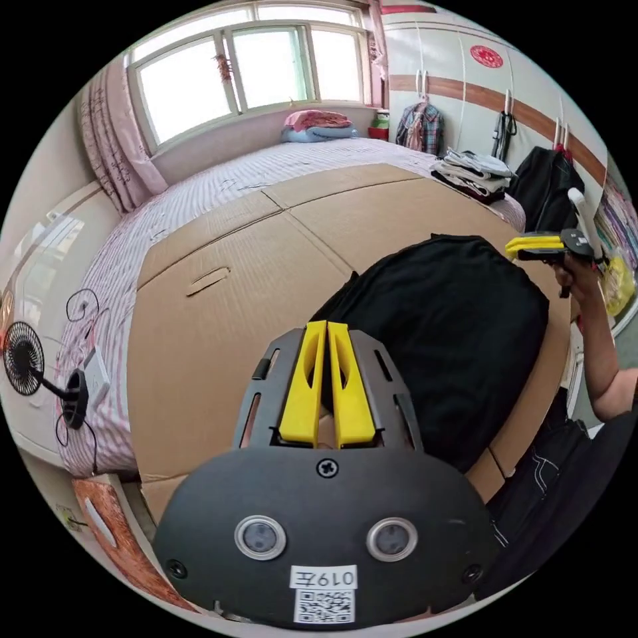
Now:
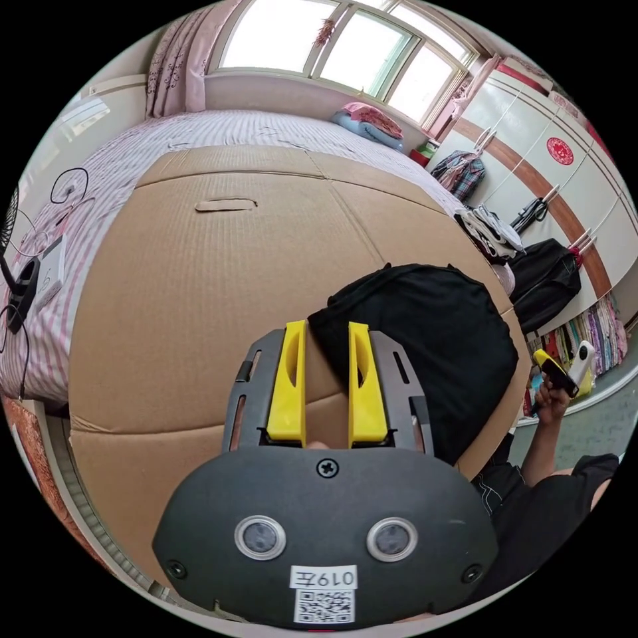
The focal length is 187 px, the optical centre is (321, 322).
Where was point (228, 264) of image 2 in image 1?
[220, 334]
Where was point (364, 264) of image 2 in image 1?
[334, 283]
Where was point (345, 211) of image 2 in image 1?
[308, 234]
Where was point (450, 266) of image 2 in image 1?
[433, 236]
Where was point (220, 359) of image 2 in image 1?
[230, 410]
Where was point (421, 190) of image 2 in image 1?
[387, 166]
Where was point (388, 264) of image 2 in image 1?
[354, 273]
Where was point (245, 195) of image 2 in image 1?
[219, 264]
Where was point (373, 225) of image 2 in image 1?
[338, 235]
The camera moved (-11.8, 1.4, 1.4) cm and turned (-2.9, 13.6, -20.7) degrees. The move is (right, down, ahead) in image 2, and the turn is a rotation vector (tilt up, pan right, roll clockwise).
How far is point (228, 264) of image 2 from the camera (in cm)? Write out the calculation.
Match in image 1: (220, 334)
Lens distortion: too large to triangulate
Estimated depth ≈ 26.9 cm
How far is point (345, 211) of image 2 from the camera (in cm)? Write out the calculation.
Match in image 1: (308, 234)
Lens distortion: too large to triangulate
Estimated depth ≈ 44.3 cm
